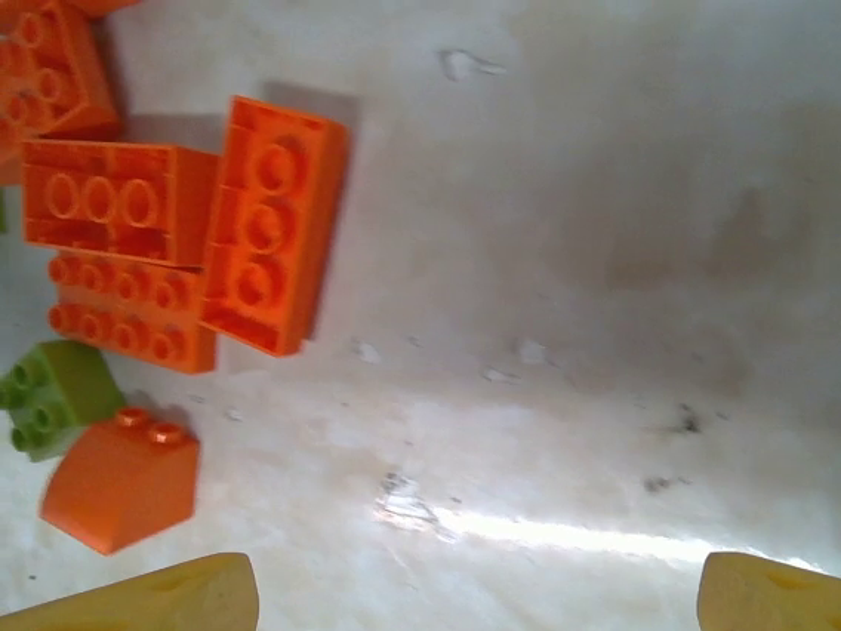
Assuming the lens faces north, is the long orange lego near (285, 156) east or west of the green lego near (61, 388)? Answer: East
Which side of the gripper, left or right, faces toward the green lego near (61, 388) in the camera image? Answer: Left
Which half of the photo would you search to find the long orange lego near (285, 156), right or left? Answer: Left
